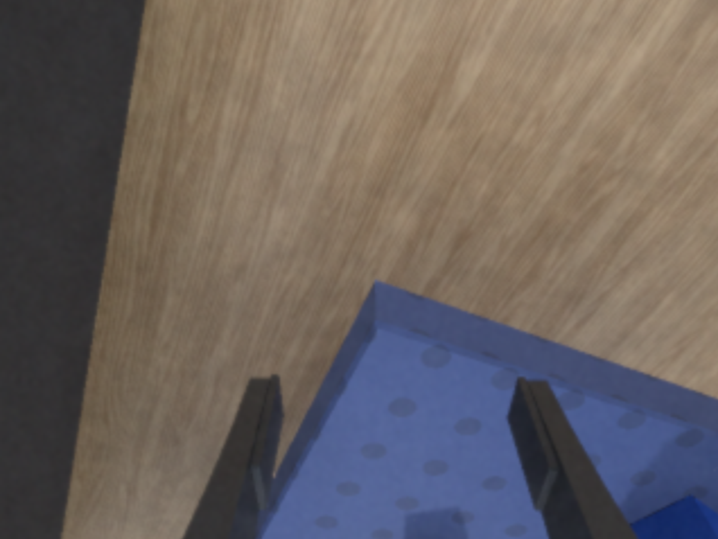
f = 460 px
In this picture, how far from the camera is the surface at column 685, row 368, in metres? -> 1.068 m
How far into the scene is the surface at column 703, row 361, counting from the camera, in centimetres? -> 105.4 cm
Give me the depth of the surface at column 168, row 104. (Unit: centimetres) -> 76.0 cm
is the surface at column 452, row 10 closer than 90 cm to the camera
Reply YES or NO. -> YES
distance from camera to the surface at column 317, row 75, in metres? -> 0.725 m
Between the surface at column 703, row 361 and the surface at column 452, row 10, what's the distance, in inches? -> 38.4 in
